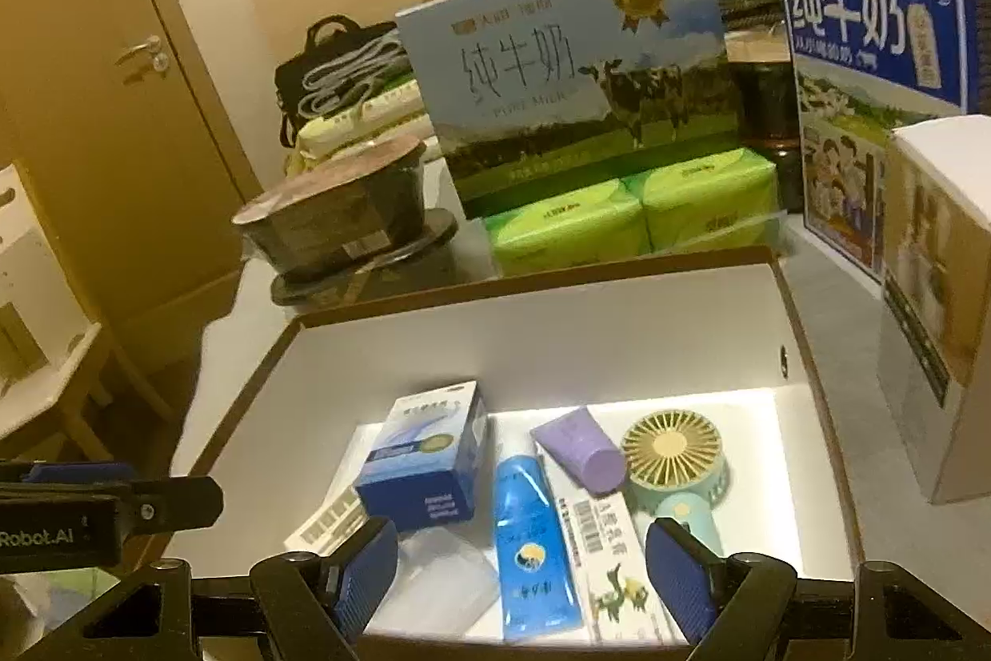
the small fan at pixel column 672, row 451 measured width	5.7 centimeters
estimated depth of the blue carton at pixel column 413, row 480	34.1 centimeters
